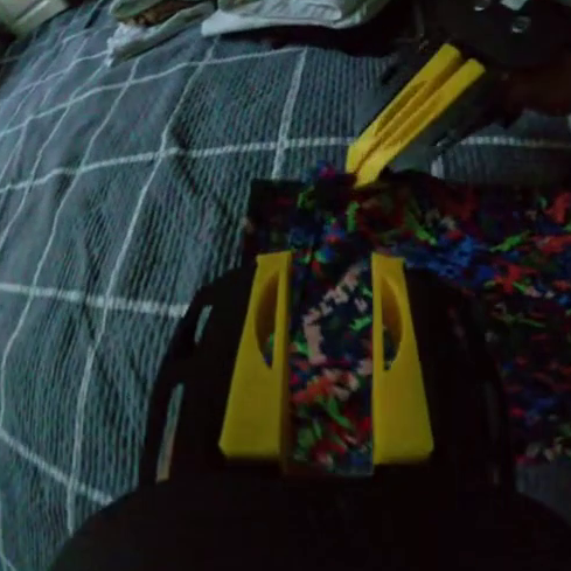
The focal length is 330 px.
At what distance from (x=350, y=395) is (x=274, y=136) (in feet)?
0.934

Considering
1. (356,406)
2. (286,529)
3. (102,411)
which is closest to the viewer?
(286,529)

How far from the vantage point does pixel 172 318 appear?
0.302 metres

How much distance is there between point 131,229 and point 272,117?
0.697 ft

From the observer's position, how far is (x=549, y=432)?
6.62 inches

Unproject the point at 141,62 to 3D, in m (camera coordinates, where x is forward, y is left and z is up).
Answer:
(0.508, 0.289, 0.413)

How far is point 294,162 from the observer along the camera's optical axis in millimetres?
331

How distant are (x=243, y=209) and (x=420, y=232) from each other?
0.575ft

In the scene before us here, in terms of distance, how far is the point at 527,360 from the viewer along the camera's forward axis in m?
0.190

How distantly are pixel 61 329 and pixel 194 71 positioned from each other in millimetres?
414

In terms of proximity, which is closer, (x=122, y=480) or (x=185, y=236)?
(x=122, y=480)

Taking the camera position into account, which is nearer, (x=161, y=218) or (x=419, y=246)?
(x=419, y=246)

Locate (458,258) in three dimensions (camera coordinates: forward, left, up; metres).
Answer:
(0.239, -0.138, 0.020)

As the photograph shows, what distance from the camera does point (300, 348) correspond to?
0.246 metres

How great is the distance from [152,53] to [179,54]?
0.282ft

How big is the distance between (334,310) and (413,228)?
9.6 centimetres

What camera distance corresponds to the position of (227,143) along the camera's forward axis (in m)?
0.368

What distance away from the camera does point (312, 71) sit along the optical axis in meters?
0.373

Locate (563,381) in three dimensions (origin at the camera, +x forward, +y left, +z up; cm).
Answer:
(17.4, -19.4, -7.4)

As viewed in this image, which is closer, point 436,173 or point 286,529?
point 286,529

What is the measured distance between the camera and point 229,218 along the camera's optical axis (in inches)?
12.80

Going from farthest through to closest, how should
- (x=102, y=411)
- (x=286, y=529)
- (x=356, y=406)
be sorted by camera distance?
(x=102, y=411)
(x=356, y=406)
(x=286, y=529)

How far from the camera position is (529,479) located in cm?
17.4
